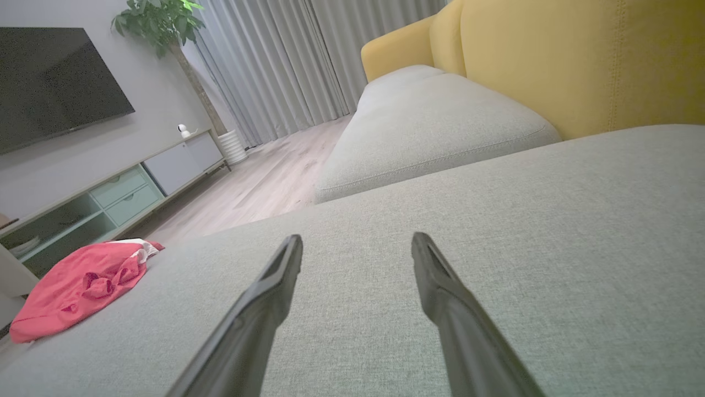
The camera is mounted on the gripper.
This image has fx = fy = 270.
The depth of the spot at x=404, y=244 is 27.4 centimeters.
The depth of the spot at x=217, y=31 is 329.9 centimeters.
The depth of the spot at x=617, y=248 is 19.3 centimeters.
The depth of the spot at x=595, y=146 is 33.4 centimeters.
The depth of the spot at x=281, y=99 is 366.6 centimeters.
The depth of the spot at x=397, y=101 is 103.0 centimeters.
